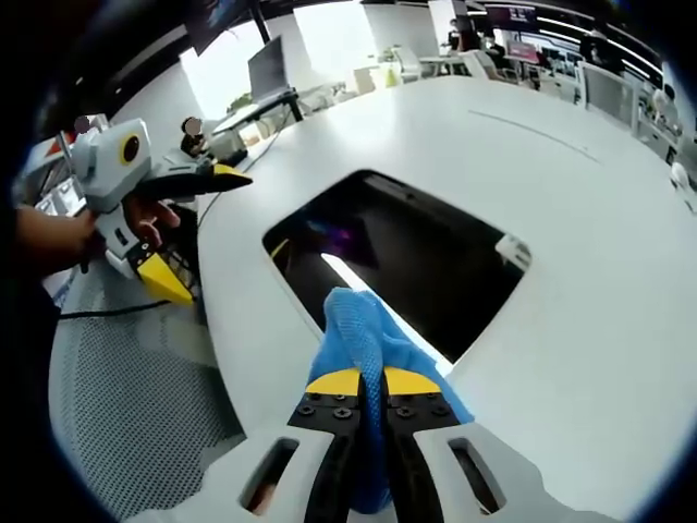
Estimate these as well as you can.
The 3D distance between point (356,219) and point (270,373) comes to 0.159 m.
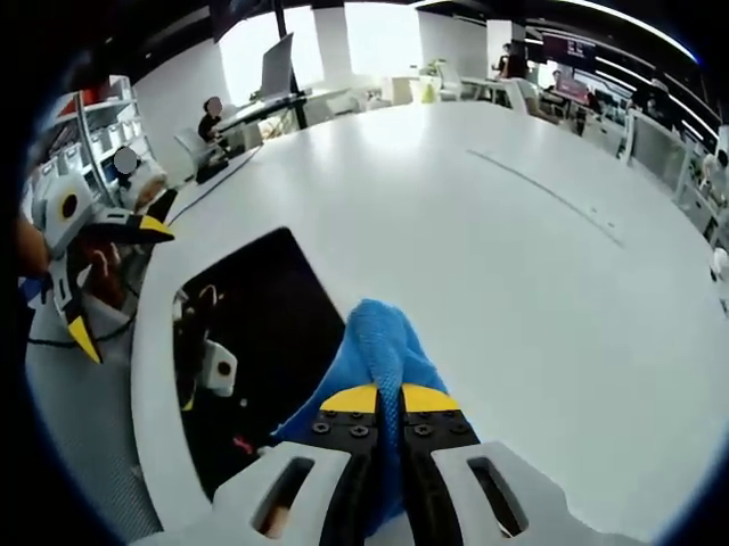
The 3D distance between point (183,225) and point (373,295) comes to 0.380 m.
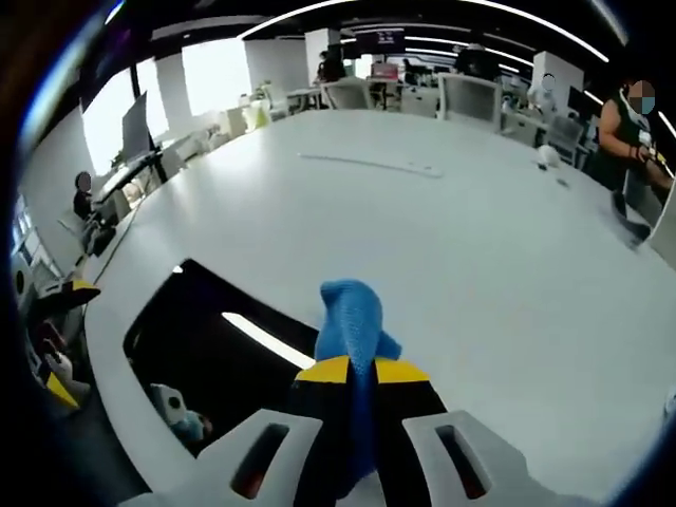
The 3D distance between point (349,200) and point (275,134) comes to 0.527 m.
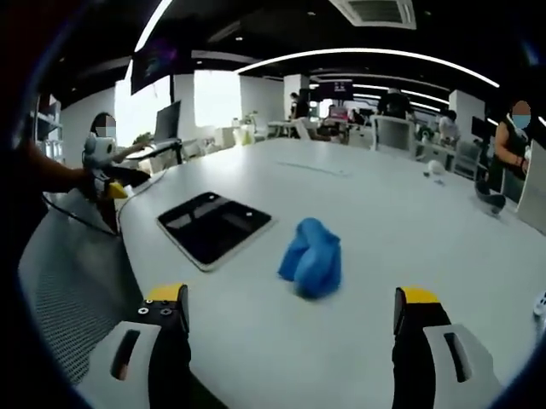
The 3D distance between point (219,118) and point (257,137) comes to 2.117 m.
